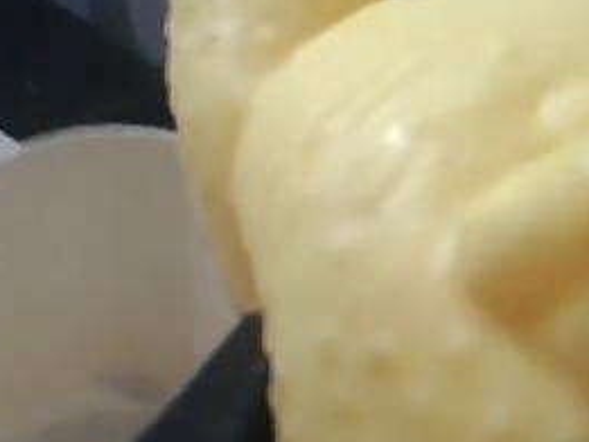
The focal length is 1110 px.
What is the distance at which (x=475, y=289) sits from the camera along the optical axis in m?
0.086

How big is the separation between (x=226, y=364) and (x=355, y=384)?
20mm

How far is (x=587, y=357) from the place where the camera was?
3.39 inches

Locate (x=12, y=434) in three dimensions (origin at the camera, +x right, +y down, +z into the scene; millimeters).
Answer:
(-114, 86, 494)

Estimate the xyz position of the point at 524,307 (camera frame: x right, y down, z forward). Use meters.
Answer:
(0.018, 0.007, 0.086)

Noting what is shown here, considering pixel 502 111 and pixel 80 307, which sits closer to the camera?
pixel 502 111

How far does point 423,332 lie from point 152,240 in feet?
1.372

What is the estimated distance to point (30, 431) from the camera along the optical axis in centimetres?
49.7

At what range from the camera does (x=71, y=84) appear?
979 mm

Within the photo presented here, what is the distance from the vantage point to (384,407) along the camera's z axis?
3.50 inches

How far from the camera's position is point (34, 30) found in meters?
1.040

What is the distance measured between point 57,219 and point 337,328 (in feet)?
1.262

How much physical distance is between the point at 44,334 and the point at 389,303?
414 millimetres

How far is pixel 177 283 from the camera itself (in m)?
0.514

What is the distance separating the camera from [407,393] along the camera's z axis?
88mm

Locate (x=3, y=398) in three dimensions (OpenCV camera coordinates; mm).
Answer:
(-117, 70, 489)

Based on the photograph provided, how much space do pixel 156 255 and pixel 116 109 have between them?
471mm

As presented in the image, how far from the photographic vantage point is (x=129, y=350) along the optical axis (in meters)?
0.519
